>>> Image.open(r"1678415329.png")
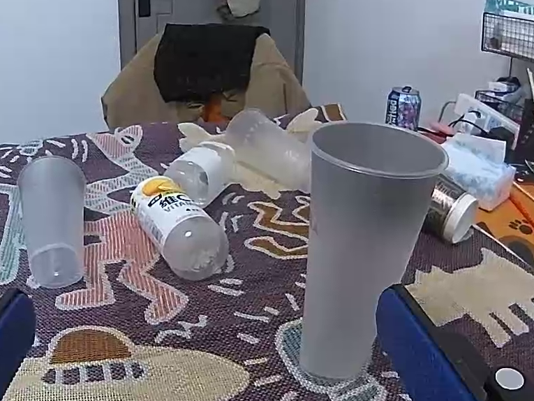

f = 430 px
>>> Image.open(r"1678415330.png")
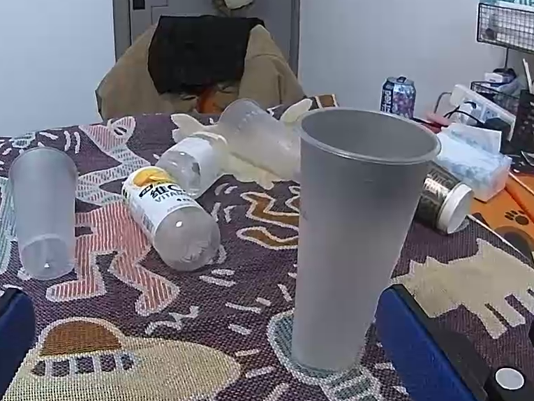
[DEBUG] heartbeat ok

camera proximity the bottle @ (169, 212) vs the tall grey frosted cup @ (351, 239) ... tall grey frosted cup
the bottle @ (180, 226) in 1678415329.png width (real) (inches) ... 2.4
